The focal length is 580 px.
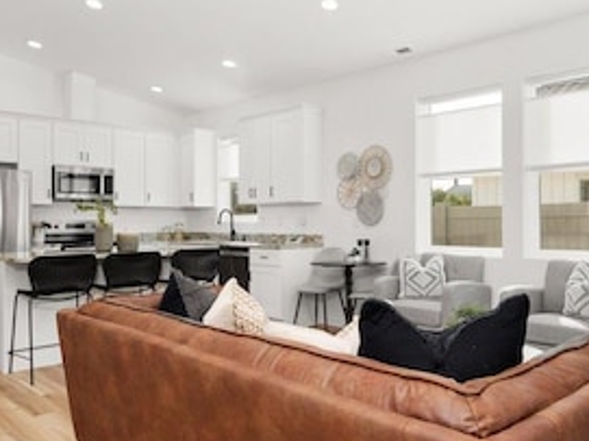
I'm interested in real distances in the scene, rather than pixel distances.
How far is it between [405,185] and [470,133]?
80 centimetres

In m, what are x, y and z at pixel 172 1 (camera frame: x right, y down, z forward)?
(-1.03, -1.87, 4.92)

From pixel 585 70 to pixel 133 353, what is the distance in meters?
4.03

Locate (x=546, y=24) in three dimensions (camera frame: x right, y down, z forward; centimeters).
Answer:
(202, -157, 458)

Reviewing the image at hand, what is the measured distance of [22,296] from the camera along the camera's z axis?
452 cm

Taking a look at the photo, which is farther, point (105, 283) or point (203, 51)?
point (203, 51)

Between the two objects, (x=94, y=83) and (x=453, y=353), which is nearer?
(x=453, y=353)

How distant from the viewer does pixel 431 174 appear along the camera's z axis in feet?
18.2

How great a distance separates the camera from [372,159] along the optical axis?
5.93 meters

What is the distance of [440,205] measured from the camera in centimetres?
555

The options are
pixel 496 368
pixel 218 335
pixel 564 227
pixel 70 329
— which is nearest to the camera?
pixel 496 368

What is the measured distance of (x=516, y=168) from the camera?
4782 millimetres

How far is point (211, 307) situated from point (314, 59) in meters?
4.11

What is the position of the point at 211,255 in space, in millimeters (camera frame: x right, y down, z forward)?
(-737, 312, 5211)

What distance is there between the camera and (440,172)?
5.49m

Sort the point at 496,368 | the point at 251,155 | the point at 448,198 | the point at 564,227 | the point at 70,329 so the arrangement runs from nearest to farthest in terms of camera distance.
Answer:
the point at 496,368 → the point at 70,329 → the point at 564,227 → the point at 448,198 → the point at 251,155

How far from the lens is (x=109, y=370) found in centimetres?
221

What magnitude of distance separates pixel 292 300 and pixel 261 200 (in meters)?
1.48

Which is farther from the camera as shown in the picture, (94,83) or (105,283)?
(94,83)

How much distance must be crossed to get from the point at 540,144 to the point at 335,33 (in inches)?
79.1

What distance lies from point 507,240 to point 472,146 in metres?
0.95

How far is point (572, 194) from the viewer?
181 inches

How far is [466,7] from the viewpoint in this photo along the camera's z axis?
14.5 ft
